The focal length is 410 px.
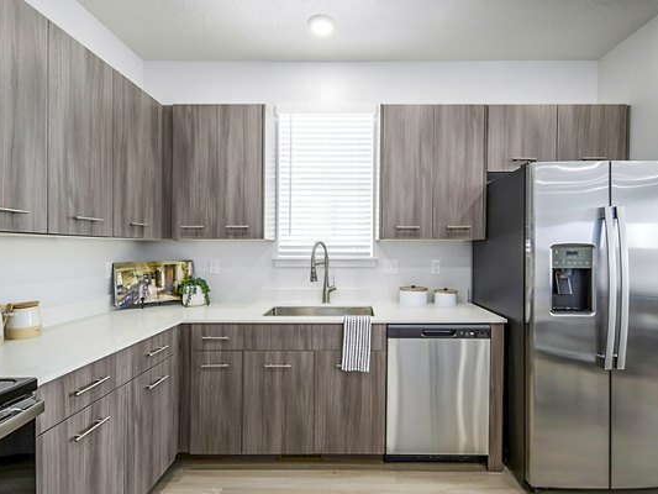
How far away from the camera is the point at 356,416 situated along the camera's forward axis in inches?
95.1

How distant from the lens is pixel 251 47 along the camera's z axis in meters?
2.88

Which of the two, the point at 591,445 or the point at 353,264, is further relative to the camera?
the point at 353,264

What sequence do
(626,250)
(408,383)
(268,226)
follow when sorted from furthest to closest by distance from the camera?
(268,226) > (408,383) > (626,250)

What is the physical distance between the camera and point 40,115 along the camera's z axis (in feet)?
5.54

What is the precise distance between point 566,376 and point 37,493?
2.30 m

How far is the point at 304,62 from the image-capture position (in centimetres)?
308

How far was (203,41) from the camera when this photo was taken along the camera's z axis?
2.82 meters

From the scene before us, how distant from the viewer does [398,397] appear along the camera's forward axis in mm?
2403

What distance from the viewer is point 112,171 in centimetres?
222

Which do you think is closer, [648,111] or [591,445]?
[591,445]

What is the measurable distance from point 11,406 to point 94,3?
2.26 m

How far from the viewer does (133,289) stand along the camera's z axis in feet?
9.20

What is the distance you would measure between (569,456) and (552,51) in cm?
262

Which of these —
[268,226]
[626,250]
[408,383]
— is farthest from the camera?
[268,226]

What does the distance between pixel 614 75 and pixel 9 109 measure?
3.47 meters

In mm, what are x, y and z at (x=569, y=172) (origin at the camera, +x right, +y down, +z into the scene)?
(1250, -387, 2069)

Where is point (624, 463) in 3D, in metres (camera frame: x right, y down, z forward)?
(1.54, 1.13, 2.06)

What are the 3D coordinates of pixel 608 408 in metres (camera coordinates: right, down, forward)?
(1.45, 0.84, 2.06)

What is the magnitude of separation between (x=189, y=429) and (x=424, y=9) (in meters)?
2.81

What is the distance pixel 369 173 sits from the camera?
309 cm

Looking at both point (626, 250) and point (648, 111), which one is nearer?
point (626, 250)

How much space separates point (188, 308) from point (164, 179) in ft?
2.91
